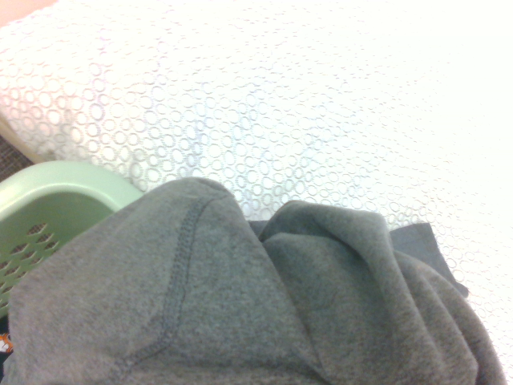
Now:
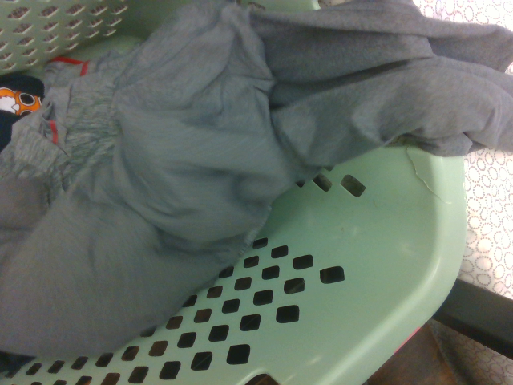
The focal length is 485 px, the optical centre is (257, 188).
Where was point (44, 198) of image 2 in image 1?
out of view
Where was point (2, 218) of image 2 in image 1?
out of view
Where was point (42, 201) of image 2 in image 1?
out of view
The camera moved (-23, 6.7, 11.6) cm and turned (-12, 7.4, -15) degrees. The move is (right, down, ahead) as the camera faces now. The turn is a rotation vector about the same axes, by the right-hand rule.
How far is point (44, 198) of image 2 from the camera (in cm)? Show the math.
In image 1: out of view, so can't triangulate
Depth ≈ 62.0 cm
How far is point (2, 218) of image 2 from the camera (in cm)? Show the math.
In image 1: out of view, so can't triangulate
Depth ≈ 60.8 cm
